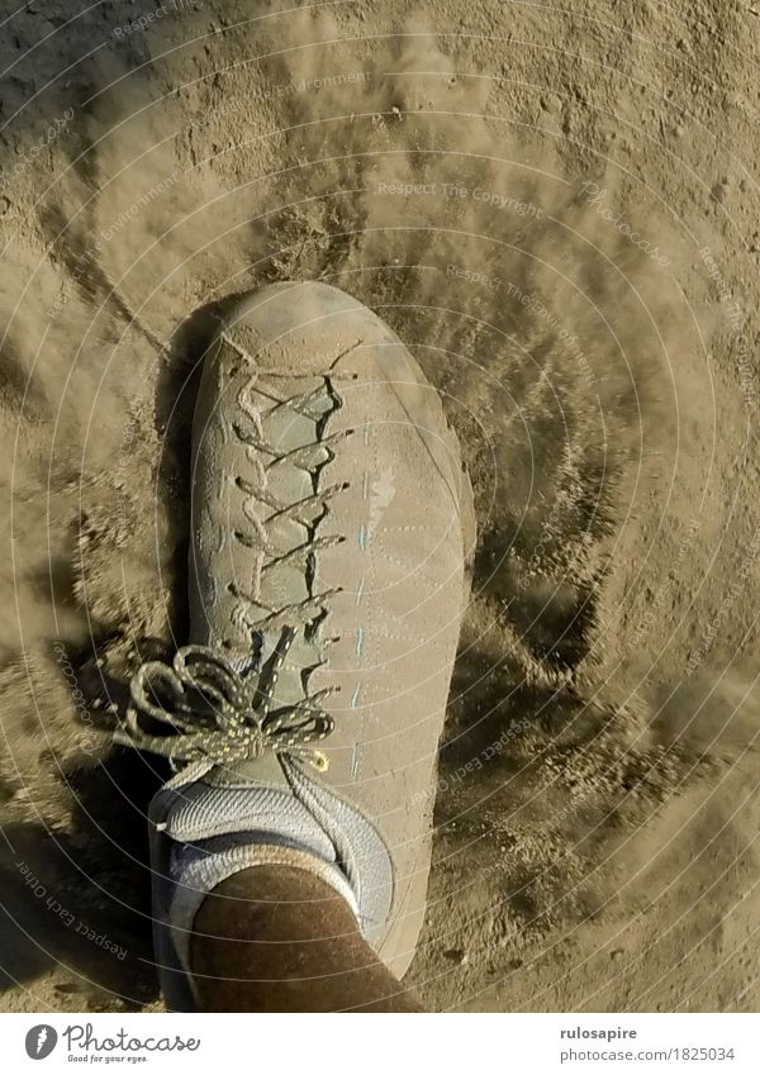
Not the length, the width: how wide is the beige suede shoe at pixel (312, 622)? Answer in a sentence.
I'd say 4.1 inches.
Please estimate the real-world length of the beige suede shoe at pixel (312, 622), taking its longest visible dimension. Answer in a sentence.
It comes to about 11.2 inches.
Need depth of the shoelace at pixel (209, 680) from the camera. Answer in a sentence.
That's 20.4 inches.
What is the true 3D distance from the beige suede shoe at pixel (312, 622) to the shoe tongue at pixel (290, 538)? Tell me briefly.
1.3 inches
